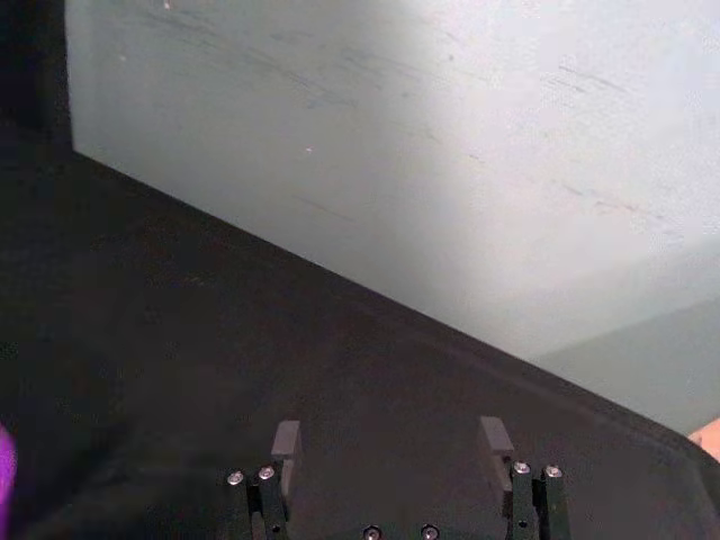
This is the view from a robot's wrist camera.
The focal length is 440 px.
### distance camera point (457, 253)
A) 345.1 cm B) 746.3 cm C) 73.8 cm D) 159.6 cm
C) 73.8 cm

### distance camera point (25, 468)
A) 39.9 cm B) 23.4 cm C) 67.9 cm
B) 23.4 cm

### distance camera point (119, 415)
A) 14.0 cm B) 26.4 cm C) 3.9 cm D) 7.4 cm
B) 26.4 cm

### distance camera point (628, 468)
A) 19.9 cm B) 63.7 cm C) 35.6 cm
C) 35.6 cm

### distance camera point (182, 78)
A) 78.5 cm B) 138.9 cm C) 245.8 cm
A) 78.5 cm

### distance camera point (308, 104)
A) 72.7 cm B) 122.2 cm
A) 72.7 cm

